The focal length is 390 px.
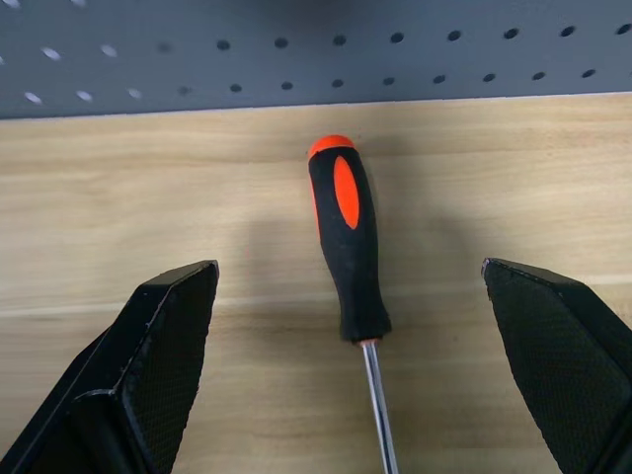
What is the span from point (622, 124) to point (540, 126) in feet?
0.135

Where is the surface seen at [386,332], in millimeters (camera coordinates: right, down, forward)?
(27, 34, 143)

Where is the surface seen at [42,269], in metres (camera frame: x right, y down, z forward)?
(-0.121, 0.013, 0.173)

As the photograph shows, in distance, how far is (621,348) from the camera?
0.203 ft

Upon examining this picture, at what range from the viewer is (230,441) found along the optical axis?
5.73 inches

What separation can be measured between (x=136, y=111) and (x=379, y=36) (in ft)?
0.417

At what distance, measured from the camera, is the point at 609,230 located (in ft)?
0.562

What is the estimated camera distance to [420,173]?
0.185 metres

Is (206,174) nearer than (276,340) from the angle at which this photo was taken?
No

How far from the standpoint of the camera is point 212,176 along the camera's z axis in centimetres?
18.6

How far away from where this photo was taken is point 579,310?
69mm

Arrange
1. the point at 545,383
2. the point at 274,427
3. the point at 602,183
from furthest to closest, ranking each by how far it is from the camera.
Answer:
the point at 602,183, the point at 274,427, the point at 545,383

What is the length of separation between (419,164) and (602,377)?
13.9cm

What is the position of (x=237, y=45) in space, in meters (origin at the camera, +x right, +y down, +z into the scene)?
(-0.033, -0.084, 0.165)

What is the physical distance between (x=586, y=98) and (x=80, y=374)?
247 millimetres

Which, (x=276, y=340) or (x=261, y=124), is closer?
(x=276, y=340)

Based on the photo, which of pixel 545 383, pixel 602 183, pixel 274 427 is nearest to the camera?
pixel 545 383

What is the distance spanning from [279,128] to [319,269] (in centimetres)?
7.6

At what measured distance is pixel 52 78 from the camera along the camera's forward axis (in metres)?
0.179

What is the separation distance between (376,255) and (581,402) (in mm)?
92

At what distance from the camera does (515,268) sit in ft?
0.295

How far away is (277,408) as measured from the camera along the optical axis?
14.9 centimetres
